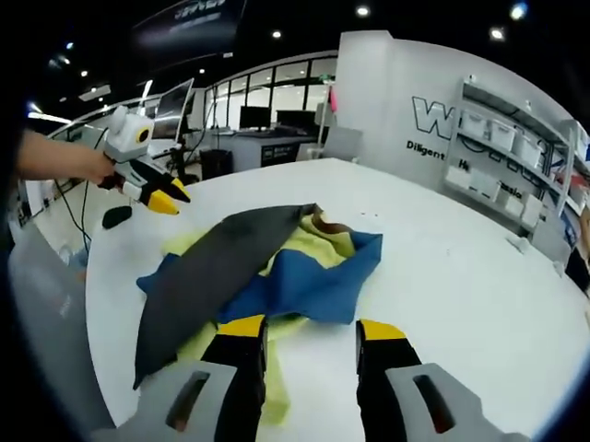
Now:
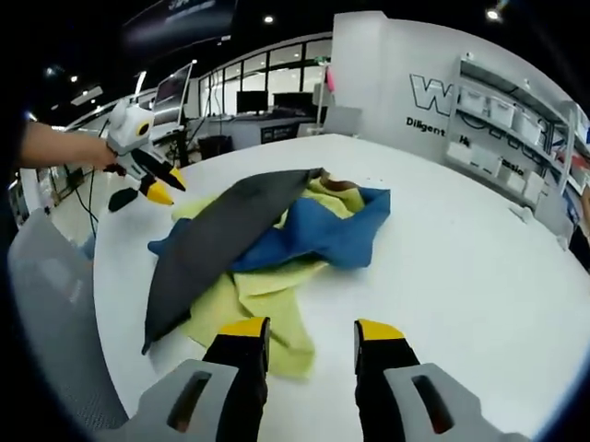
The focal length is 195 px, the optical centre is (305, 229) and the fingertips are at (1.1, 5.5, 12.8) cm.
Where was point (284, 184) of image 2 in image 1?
[275, 222]
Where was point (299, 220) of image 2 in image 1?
[283, 276]
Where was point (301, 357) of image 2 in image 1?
[277, 408]
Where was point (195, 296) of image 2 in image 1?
[182, 340]
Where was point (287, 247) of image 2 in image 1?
[269, 302]
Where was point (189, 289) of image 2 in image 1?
[176, 331]
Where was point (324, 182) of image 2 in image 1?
[316, 222]
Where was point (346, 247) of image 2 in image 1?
[329, 303]
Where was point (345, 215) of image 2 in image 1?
[333, 261]
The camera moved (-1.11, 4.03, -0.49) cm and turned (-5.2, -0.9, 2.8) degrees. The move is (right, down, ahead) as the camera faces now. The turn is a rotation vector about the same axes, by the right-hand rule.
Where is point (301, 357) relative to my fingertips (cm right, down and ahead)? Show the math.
Match in image 1: (277, 408)
Lens distortion: too large to triangulate
Depth by eye ≈ 12.9 cm
Right of the camera ≈ -0.3 cm
Down from the camera ≈ 10.0 cm
Offset = (right, down, depth) - fingertips = (-0.3, 10.0, 12.9) - (1.1, 5.5, 12.8) = (-1.4, 4.5, 0.1) cm
Between the fingers? no
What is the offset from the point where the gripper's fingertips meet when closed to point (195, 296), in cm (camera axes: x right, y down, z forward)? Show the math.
Match in image 1: (182, 340)
Lens distortion: too large to triangulate
Depth by eye ≈ 15.2 cm
Right of the camera ≈ -10.2 cm
Down from the camera ≈ 6.2 cm
Offset = (right, down, depth) - fingertips = (-10.2, 6.2, 15.2) - (1.1, 5.5, 12.8) = (-11.3, 0.7, 2.4) cm
Between the fingers? no
